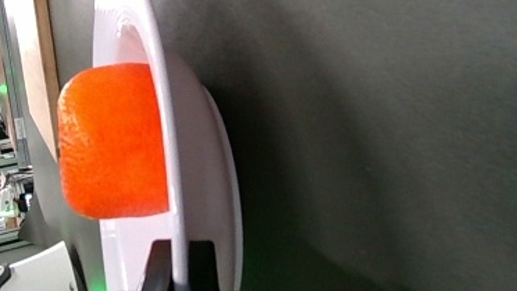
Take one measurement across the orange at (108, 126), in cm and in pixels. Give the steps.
Real size ≈ 5.8 cm
Edges: (103, 67), (117, 217)
Size in the image = √((117 − 103)² + (217 − 67)²) = 151 px
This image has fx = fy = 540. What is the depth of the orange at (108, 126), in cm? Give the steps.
Depth = focal length × real size / size in the image = 540 × 5.8 / 151 = 20.7 cm
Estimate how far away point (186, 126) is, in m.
0.163
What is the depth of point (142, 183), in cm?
19.5
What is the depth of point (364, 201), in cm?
14.7
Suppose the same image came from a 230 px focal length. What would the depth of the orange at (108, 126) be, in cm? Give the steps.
Depth = focal length × real size / size in the image = 230 × 5.8 / 151 = 8.8 cm
